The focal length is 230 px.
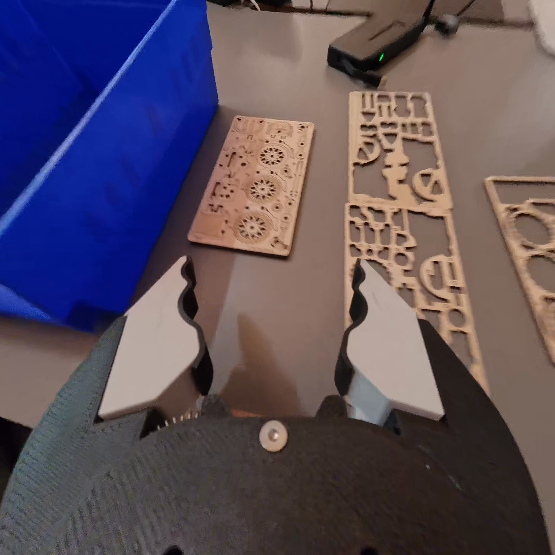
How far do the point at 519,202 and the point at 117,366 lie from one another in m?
0.31

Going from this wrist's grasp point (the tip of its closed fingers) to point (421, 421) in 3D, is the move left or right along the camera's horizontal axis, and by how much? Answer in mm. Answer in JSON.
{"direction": "right", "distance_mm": 35}

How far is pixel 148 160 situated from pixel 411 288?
0.734 ft

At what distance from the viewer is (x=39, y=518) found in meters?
0.04

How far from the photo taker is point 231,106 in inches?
11.04

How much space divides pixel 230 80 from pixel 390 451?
395 mm

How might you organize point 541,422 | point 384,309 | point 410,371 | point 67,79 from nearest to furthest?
point 410,371
point 384,309
point 541,422
point 67,79

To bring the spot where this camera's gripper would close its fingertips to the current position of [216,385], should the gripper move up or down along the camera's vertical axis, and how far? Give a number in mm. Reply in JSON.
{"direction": "down", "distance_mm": 90}

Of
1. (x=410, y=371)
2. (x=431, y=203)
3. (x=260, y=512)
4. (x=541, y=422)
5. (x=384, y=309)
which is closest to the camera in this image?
(x=260, y=512)

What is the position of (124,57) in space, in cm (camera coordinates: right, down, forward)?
(-17.0, -24.4, 25.9)

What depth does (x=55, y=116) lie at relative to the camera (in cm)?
27.8

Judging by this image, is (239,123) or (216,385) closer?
(216,385)

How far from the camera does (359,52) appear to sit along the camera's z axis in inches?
10.89

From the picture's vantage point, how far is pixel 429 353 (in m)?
0.07

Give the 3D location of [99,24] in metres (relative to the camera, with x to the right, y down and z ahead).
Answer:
(-0.182, -0.258, 0.238)

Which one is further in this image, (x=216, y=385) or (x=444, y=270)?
(x=444, y=270)

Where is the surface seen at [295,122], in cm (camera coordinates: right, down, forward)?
(2.0, -17.1, 25.6)

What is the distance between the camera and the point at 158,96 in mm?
170

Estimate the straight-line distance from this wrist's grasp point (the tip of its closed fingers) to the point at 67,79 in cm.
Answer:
36.5

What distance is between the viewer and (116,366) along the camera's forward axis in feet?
0.23

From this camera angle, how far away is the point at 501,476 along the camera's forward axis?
0.157 ft

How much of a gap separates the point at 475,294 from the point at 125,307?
27.4 centimetres

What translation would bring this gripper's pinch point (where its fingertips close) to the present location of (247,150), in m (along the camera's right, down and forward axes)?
(-0.031, -0.118, 0.090)

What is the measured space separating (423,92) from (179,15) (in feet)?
0.88

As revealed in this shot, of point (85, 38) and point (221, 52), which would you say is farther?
point (221, 52)

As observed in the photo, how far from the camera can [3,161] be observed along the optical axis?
243 millimetres

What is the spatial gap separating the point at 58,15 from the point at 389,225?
392 millimetres
